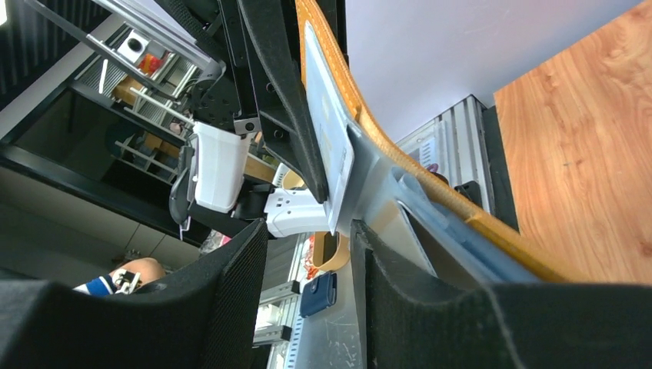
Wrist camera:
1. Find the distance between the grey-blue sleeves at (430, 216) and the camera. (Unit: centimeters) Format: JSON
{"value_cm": 9.5}
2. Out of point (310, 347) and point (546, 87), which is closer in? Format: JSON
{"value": "point (546, 87)"}
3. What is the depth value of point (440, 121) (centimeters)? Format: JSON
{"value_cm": 67.9}
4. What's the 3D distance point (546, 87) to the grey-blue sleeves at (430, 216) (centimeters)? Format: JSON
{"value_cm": 54.5}
